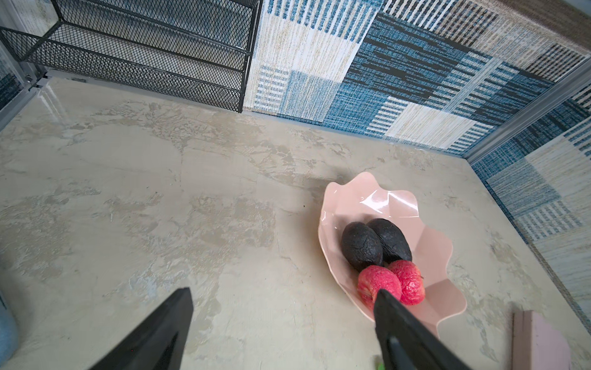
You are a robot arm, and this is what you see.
Prompt: What's the distance to pixel 231,321 from the camera position? Tell me briefly.
Response: Its depth is about 27.5 cm.

Prompt: For this image, is pixel 458,61 less than 100 cm away from the camera? Yes or no?
Response: Yes

Prompt: Which of pixel 448,282 and pixel 464,98 is at the greater distance from the camera? Tell me briefly.
Response: Pixel 464,98, I'd say.

Prompt: Distance from camera to pixel 416,157: does it exceed 200 cm? Yes or no?
Response: No

Prompt: Report the depth value at pixel 174,206. Tell me briefly.
Response: Roughly 32.5 cm from the viewpoint.

Prompt: Depth estimate for pixel 333,262, please. Tell me briefly.
Response: Close to 32.0 cm.

Prompt: How far is pixel 333,262 away from pixel 464,98? Tell me briefly.
Response: Estimated: 59.8 cm.

